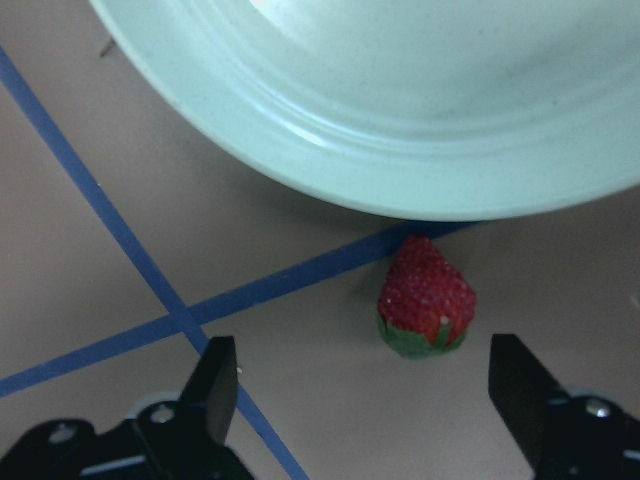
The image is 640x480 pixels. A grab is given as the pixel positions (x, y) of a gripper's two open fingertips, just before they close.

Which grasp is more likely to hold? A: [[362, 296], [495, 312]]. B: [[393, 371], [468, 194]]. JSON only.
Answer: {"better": "A", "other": "blocked"}

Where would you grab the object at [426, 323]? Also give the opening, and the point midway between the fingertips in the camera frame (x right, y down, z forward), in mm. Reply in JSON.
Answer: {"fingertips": [[351, 279], [510, 298]], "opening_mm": 53, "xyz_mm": [34, 17, 158]}

